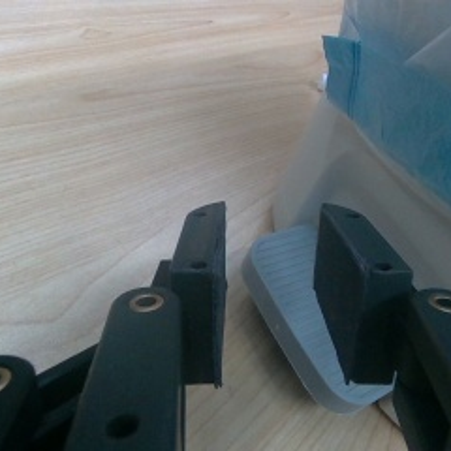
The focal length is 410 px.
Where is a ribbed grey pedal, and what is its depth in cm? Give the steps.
Pixel: (280, 258)
Edge pixels: (270, 235), (353, 410)
Size in the image = √((353 − 270)² + (410 − 235)²) = 194 px
True size ≈ 6.5 cm
Distance from the camera = focal length × true size ÷ size in the image = 410 × 6.5 ÷ 194 = 13.7 cm
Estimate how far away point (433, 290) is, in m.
0.075
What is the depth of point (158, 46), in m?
0.274
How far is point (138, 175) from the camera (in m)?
0.196
